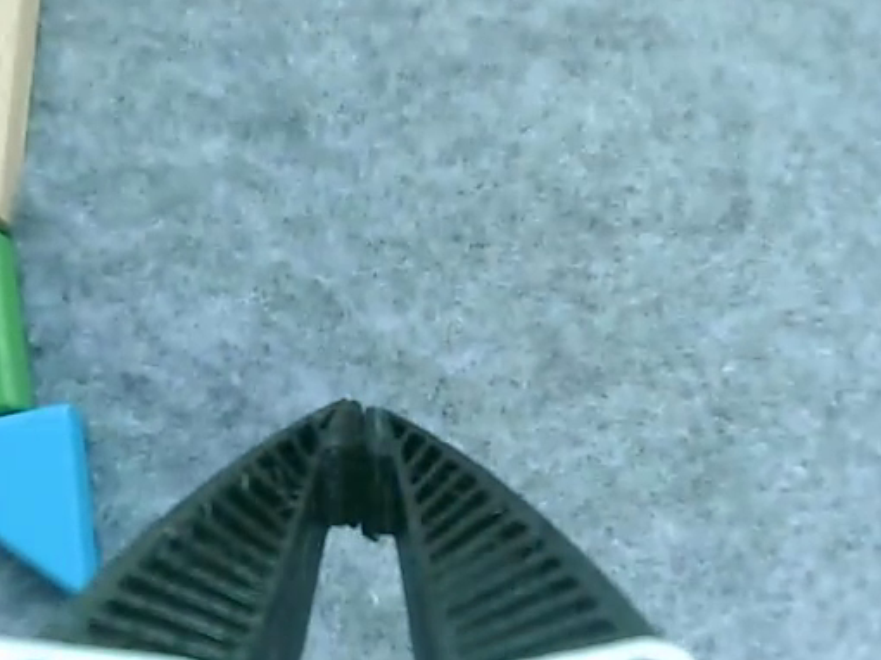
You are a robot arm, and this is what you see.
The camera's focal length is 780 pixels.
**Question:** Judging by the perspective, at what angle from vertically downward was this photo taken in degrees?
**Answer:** 13°

